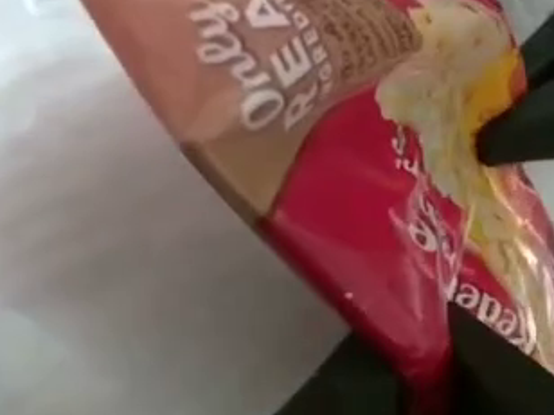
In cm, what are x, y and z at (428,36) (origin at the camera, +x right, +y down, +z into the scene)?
(2.9, -3.2, 10.8)

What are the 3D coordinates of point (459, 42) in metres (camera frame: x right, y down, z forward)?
(0.037, -0.033, 0.115)

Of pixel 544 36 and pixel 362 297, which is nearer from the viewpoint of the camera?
pixel 362 297

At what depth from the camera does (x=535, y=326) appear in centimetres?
12.3

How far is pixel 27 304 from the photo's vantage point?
0.301 ft

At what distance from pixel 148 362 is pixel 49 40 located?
57 millimetres

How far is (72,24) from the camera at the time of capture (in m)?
0.108

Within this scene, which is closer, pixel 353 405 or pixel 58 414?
pixel 353 405

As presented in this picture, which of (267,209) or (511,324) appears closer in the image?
(267,209)

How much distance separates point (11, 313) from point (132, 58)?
0.043m

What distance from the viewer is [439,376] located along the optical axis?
7.9 centimetres

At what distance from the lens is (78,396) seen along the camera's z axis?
3.62 inches

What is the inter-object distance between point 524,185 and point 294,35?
9.1cm

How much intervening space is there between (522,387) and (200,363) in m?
0.057

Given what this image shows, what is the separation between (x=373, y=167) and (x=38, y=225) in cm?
5.3

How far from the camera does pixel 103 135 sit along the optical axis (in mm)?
106

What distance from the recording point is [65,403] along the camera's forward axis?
0.091 metres

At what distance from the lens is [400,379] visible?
0.076 metres

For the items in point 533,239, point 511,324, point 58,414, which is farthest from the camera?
point 533,239

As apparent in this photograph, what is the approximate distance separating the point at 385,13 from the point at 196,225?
51 mm

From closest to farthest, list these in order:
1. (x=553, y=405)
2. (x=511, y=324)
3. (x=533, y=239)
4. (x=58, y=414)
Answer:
(x=553, y=405)
(x=58, y=414)
(x=511, y=324)
(x=533, y=239)

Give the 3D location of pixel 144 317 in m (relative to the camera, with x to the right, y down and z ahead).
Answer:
(-0.022, 0.019, 0.101)

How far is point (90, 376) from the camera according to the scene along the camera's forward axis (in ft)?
0.307
